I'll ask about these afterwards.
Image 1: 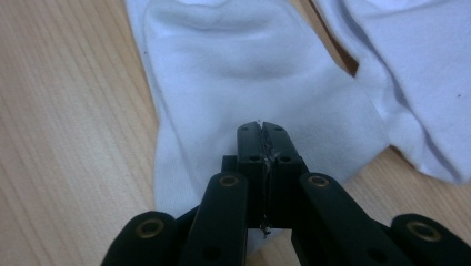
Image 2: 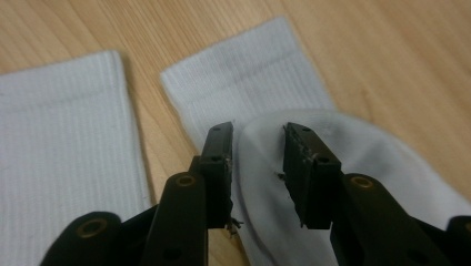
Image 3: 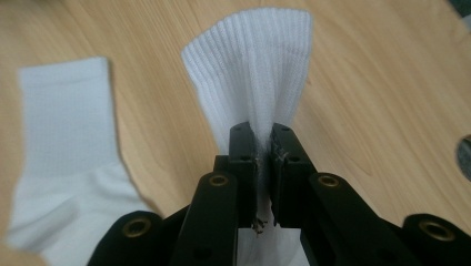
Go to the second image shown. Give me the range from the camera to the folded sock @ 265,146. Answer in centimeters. 10cm
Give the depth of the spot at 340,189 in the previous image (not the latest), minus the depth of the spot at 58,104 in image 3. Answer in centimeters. -13cm
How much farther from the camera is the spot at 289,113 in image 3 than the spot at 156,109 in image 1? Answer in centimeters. 4cm
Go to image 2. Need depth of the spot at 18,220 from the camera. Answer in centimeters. 11cm
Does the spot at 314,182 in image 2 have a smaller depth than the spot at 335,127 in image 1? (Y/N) Y
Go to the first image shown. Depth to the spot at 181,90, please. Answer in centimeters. 10cm
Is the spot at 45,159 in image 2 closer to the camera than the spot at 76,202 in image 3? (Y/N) Y
